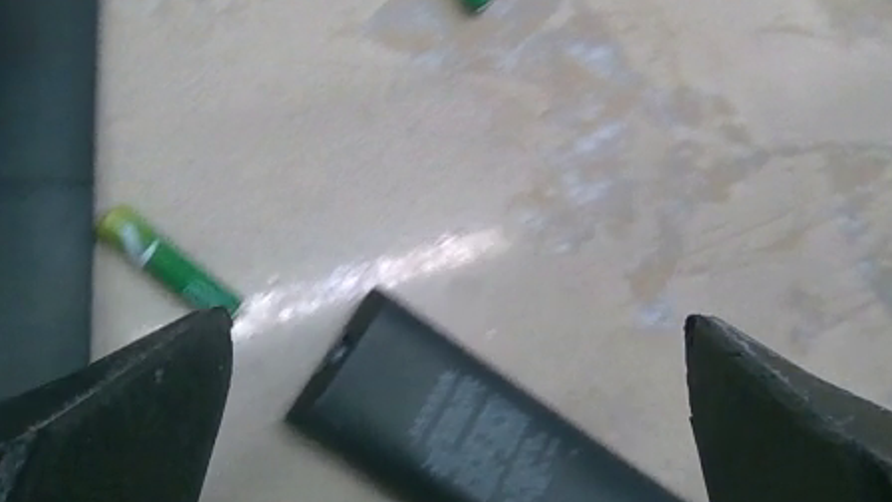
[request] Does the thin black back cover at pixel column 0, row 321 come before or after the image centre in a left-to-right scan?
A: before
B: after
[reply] A
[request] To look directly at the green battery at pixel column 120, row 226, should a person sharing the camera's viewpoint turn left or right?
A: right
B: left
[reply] B
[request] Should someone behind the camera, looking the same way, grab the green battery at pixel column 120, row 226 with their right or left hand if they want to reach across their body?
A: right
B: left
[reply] A
